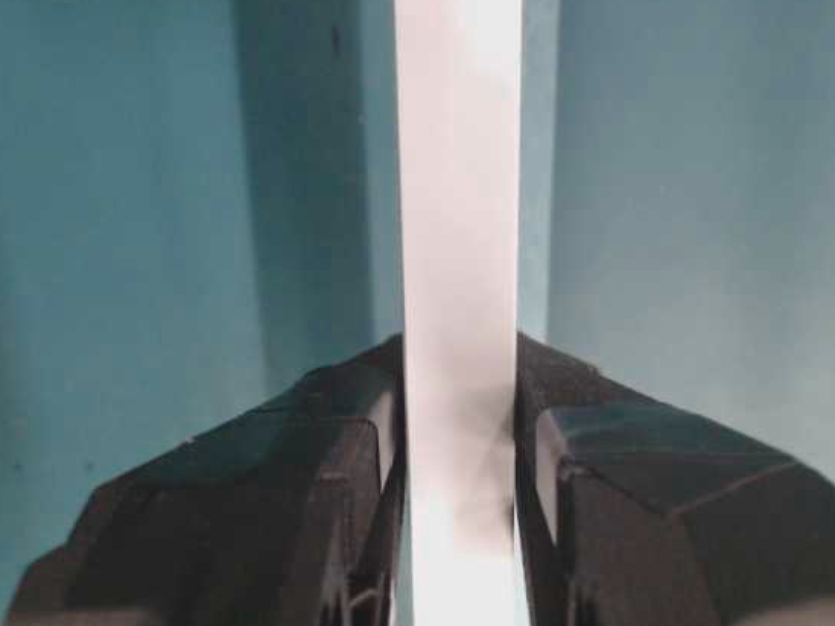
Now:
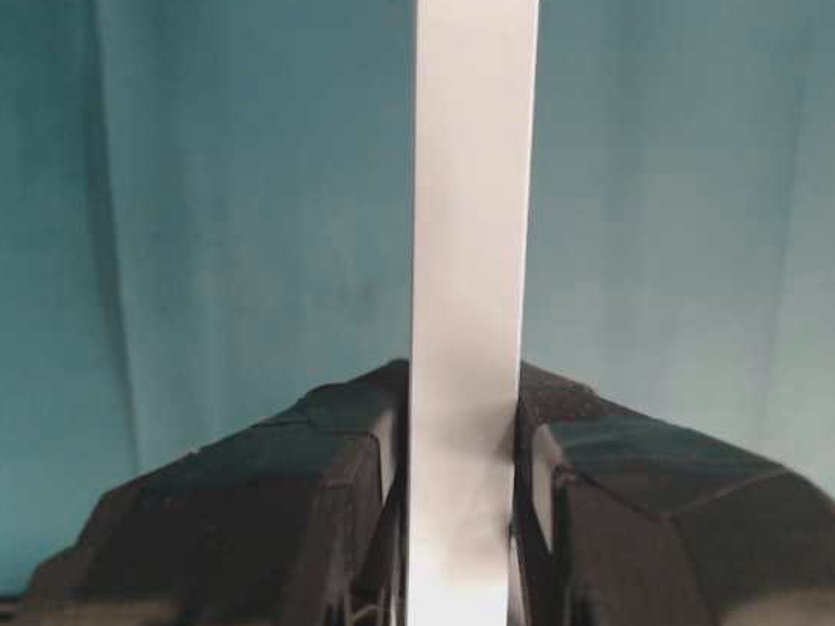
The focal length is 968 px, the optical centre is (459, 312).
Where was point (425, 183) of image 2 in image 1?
moved
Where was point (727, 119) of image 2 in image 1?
out of view
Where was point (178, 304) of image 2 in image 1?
out of view
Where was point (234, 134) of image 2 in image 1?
out of view
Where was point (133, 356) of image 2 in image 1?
out of view
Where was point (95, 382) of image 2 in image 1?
out of view
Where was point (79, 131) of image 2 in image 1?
out of view
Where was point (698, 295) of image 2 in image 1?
out of view
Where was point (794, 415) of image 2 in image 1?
out of view
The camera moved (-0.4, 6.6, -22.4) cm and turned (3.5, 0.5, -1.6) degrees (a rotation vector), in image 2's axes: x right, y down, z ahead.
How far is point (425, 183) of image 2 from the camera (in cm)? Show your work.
In image 1: it moved, so can't triangulate
Estimated depth: about 12.2 cm
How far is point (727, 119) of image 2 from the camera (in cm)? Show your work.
In image 1: out of view, so can't triangulate
Estimated depth: about 38.9 cm
